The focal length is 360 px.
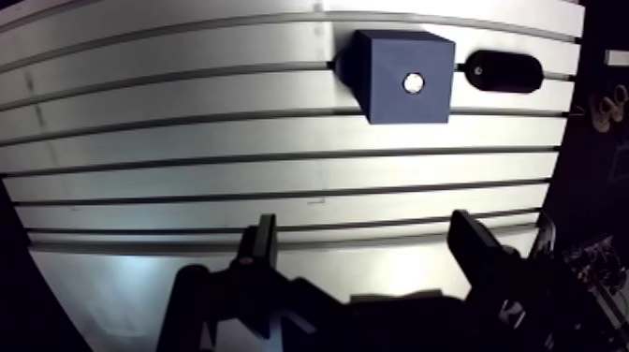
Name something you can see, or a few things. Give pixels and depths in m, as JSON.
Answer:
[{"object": "dark blue cube block", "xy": [401, 77], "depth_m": 0.281}, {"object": "black oblong holder", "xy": [503, 70], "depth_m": 0.313}]

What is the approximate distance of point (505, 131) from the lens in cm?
38.2

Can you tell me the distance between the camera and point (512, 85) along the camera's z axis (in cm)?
31.9

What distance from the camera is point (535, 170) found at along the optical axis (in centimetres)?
41.1

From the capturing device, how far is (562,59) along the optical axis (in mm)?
332

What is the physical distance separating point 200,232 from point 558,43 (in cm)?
50.6

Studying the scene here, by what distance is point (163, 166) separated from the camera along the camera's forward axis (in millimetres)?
398

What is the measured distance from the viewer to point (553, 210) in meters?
1.661

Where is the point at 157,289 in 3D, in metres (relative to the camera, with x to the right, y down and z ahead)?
(-0.211, 0.162, 0.481)

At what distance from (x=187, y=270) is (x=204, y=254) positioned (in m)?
0.348

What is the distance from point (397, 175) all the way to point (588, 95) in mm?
1649

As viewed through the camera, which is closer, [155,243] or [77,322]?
[155,243]

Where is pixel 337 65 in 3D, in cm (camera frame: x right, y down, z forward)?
(3.5, -11.1, 33.4)

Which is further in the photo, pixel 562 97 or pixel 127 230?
pixel 127 230

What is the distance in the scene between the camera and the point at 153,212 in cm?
42.7

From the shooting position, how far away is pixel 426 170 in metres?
0.407

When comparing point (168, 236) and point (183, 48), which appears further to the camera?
point (168, 236)

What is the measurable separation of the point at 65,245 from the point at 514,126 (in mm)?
643
